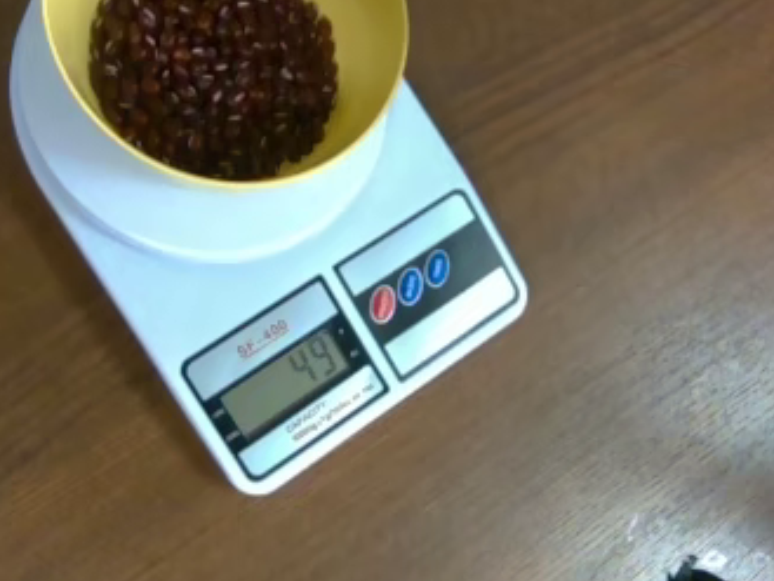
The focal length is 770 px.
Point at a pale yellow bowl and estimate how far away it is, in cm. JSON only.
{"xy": [356, 3], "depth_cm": 28.1}
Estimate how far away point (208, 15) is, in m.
0.280
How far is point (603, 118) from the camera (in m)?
0.373
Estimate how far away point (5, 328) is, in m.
0.303
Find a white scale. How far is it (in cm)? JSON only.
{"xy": [309, 290], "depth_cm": 30.7}
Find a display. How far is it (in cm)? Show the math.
Position in the image: (309, 365)
Edges: (231, 417), (337, 347)
Size in pixels = sqrt((337 - 231)^2 + (417 - 347)^2) = 127 px
Actual size: about 5.1 cm
Depth = focal length * actual size / size in pixels = 770 * 5.1 / 127 = 30.9 cm
